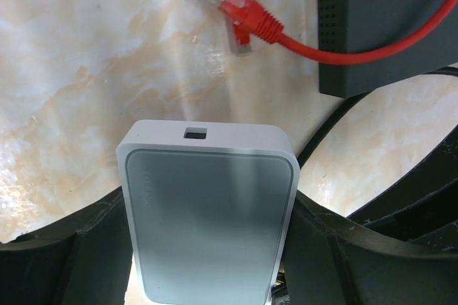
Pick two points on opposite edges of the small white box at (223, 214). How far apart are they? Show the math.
Actual size ≈ 6.6 cm
Opposite edges: (127, 211), (289, 217)
Size in pixels = √((289 − 127)² + (217 − 211)²) = 162 px
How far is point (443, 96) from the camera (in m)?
0.25
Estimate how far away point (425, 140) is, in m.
0.26
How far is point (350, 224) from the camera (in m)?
0.09
